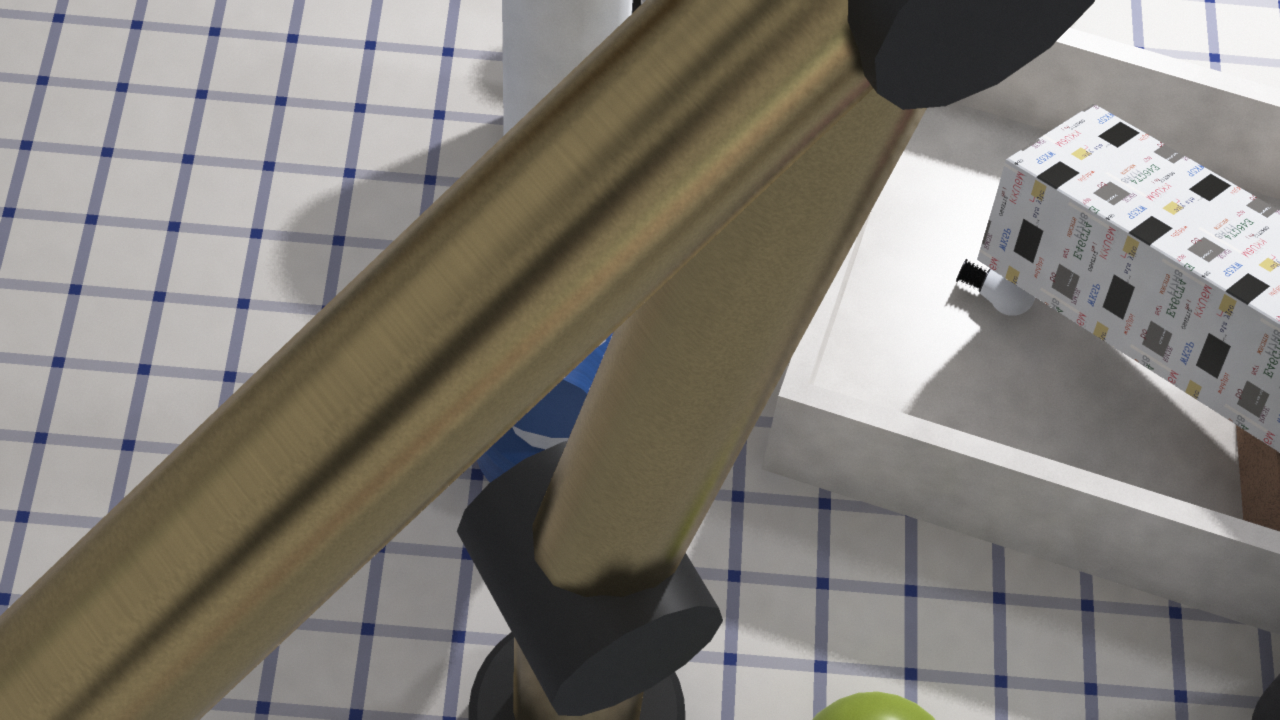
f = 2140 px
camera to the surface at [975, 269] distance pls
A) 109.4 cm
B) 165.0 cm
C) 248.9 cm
A
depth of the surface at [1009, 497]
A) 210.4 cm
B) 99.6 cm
B
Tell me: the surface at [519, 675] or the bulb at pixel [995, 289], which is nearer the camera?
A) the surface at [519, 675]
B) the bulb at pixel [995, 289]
A
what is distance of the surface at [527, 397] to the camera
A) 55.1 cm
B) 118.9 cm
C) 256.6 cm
A
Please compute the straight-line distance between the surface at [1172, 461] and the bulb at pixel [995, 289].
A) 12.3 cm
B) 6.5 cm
A
